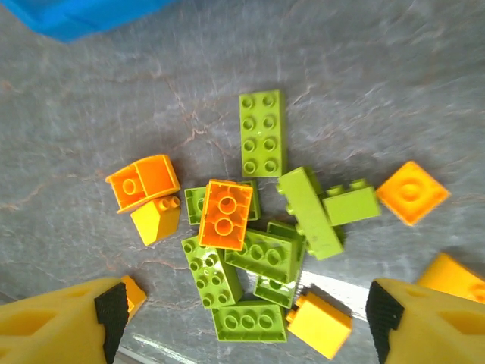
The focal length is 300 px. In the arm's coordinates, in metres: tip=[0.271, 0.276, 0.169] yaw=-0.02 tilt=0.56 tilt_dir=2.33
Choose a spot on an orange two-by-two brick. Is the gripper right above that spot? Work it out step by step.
Orange two-by-two brick: at (225, 215)
Where the gripper would land: (316, 221)
Error right in the image ≈ -0.064 m
Error up in the image ≈ 0.002 m
Image right, in the arm's axes = (cos(yaw), sin(yaw)) = (cos(-0.02), sin(-0.02)) = (1.000, -0.020)
Image up, in the arm's axes = (-sin(yaw), cos(yaw)) = (0.020, 1.000)
Move = error right × image right + error up × image up = -0.064 × (1.000, -0.020) + 0.002 × (0.020, 1.000) = (-0.064, 0.003) m
Goal = tip + move = (0.271, 0.276) + (-0.064, 0.003) = (0.207, 0.279) m
Length of the move = √((-0.064)² + 0.003²) = 0.064 m
Lined up (within 0.02 m)? 0.064 ≥ 0.02, so no
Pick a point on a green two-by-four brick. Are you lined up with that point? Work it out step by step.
Green two-by-four brick: at (263, 133)
Where the gripper would land: (316, 221)
Error right in the image ≈ -0.042 m
Error up in the image ≈ 0.061 m
Image right, in the arm's axes = (cos(yaw), sin(yaw)) = (cos(-0.02), sin(-0.02)) = (1.000, -0.020)
Image up, in the arm's axes = (-sin(yaw), cos(yaw)) = (0.020, 1.000)
Move = error right × image right + error up × image up = -0.042 × (1.000, -0.020) + 0.061 × (0.020, 1.000) = (-0.041, 0.062) m
Goal = tip + move = (0.271, 0.276) + (-0.041, 0.062) = (0.230, 0.338) m
Length of the move = √((-0.041)² + 0.062²) = 0.074 m
Lined up (within 0.02 m)? 0.074 ≥ 0.02, so no
